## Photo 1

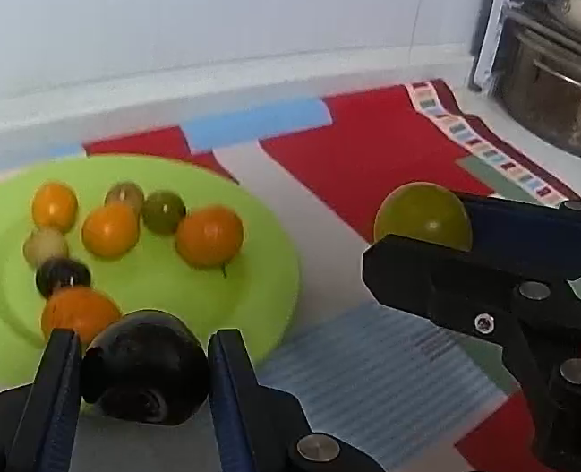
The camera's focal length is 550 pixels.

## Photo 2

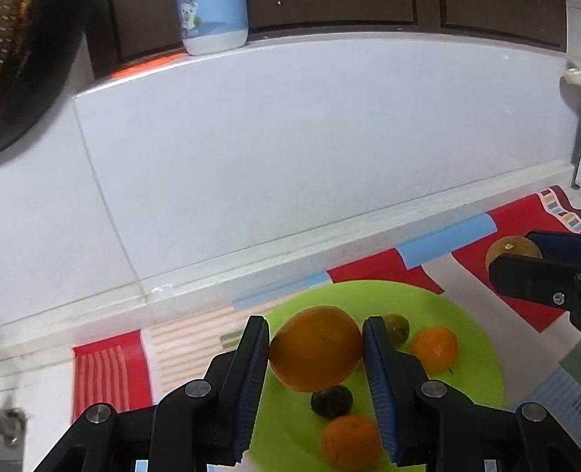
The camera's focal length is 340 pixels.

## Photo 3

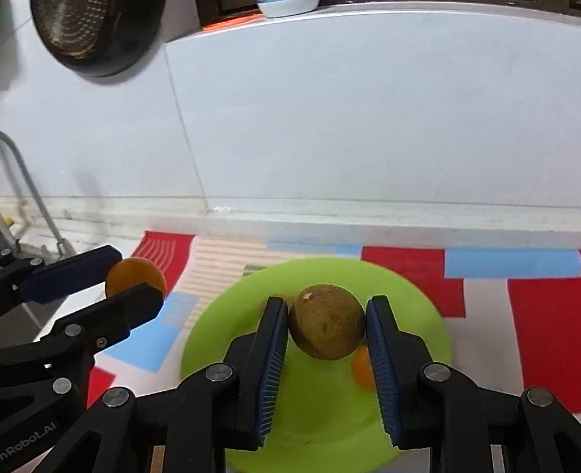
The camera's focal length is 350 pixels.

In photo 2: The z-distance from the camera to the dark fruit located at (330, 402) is 22 centimetres.
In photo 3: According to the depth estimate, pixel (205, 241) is 41 centimetres from the camera.
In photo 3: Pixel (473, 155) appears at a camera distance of 28 centimetres.
